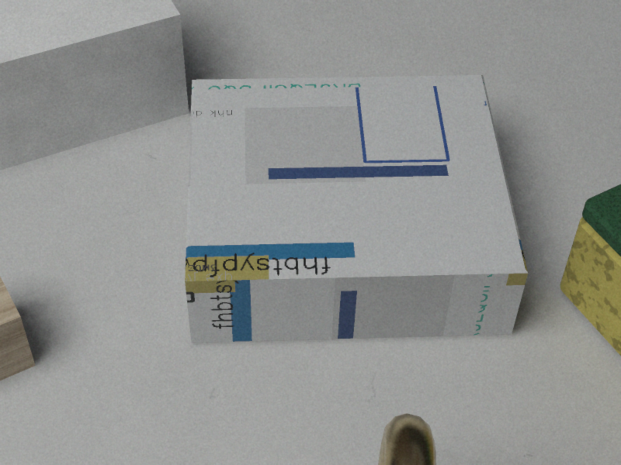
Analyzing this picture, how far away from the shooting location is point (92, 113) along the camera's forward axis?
35.2cm

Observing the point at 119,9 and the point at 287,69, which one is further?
the point at 287,69

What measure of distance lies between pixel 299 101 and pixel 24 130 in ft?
0.29

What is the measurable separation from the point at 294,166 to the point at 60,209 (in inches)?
3.10

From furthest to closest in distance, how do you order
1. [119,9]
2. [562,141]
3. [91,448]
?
[562,141], [119,9], [91,448]

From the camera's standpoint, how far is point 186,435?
289mm

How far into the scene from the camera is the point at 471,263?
29.2 centimetres

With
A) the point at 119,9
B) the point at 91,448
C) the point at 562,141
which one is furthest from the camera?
the point at 562,141

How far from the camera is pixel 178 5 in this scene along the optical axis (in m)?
0.41

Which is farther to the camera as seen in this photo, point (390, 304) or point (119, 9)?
point (119, 9)

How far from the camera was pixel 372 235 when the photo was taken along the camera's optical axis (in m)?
0.30

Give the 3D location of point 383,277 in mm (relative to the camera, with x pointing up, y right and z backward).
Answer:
(-12, 19, -289)

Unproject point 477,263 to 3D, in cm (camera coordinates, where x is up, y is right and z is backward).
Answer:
(-0.8, 4.4, -29.1)

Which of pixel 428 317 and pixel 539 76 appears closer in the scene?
pixel 428 317

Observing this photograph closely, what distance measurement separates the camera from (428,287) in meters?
0.29

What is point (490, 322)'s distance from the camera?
307mm

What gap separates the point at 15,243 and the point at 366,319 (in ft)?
0.36

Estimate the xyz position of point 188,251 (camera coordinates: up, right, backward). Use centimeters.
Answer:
(-0.5, -3.3, -29.2)

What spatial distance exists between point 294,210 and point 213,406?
0.06 m

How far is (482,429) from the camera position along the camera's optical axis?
292 millimetres

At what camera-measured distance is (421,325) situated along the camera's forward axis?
307 millimetres

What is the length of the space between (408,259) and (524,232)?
2.42 inches

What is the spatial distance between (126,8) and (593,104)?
6.34 inches
